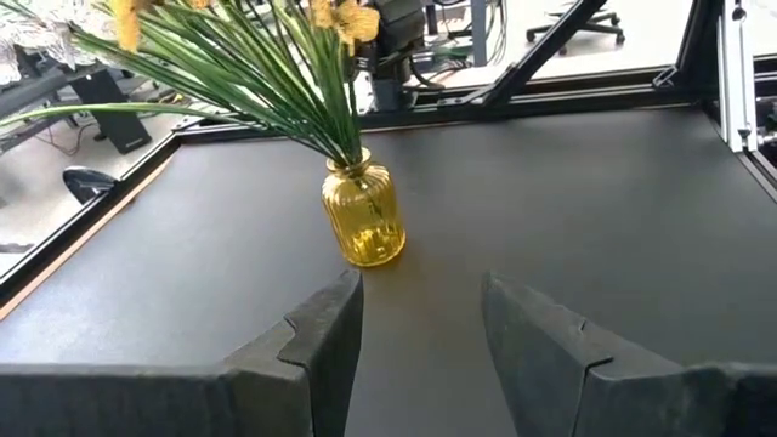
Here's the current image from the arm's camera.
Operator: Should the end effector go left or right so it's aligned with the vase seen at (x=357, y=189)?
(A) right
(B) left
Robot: B
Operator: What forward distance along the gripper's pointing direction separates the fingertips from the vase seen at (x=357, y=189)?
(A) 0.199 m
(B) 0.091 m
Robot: A
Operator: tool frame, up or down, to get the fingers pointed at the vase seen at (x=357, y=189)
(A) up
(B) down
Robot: B
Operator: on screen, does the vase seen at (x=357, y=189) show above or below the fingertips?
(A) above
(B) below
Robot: A
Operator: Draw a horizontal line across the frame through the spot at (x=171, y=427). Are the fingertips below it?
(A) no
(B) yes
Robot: A
